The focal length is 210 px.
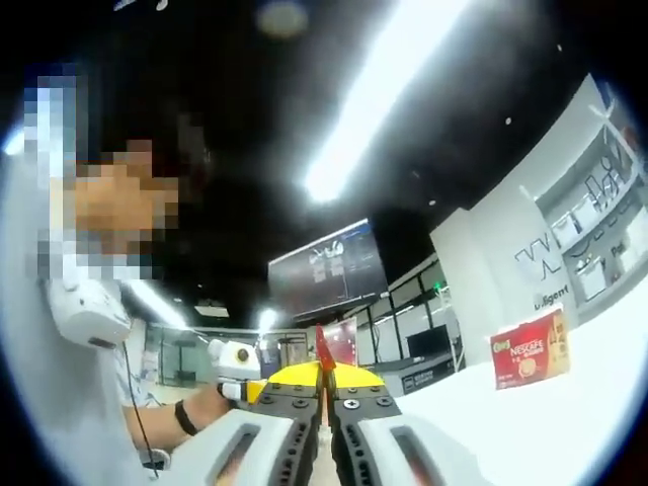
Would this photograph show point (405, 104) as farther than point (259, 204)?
No

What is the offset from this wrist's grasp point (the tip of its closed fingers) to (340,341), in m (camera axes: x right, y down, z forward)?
(0.047, 0.278, 0.727)

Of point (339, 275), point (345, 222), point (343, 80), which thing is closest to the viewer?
point (339, 275)

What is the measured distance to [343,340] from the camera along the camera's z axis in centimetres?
83.6

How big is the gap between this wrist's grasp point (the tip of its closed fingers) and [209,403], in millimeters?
288

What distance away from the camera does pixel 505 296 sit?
1.97m

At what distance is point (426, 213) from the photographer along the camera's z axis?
8.679 feet

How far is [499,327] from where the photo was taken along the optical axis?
5.978 ft

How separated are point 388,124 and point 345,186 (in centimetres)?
83.9

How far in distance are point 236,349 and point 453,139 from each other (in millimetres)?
2408

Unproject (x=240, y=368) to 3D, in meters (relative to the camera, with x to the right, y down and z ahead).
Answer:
(-0.139, 0.170, 0.294)

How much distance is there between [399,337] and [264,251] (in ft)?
11.13

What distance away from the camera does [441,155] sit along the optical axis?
1829 millimetres

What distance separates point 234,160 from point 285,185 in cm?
60.1

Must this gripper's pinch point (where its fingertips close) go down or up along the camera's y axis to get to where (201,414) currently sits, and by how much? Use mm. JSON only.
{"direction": "down", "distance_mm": 192}

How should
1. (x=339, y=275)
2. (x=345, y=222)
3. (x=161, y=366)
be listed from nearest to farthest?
1. (x=339, y=275)
2. (x=345, y=222)
3. (x=161, y=366)

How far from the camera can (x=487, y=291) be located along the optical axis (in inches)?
81.41

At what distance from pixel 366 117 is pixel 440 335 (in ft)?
9.95

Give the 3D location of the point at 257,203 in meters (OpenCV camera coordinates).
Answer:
(-0.775, -0.667, 2.244)

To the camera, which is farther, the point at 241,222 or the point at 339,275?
the point at 241,222

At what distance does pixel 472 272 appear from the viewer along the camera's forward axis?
7.582ft

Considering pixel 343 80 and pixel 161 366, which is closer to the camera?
pixel 343 80

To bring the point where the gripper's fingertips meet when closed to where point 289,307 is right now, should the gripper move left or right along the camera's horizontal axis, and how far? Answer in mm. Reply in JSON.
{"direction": "left", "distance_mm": 193}

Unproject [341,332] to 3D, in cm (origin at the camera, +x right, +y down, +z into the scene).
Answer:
(6.3, 29.6, 86.8)

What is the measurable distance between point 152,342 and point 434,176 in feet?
24.24

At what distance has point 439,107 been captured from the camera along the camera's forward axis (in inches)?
53.06

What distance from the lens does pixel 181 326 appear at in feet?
15.71
